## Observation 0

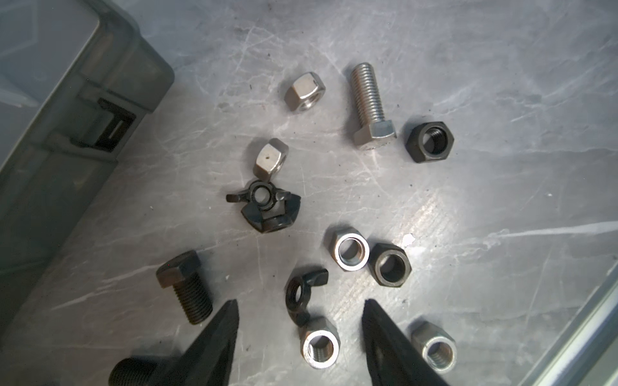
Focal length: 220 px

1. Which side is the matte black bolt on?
Left.
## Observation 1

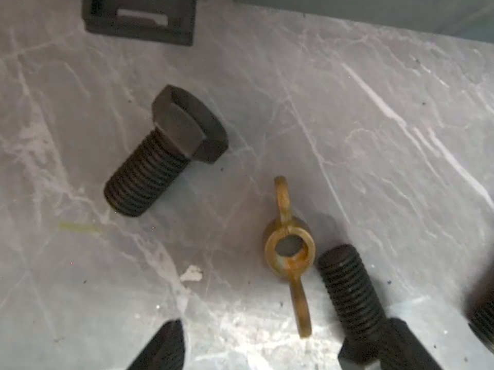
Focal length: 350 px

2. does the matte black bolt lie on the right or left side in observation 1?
Right.
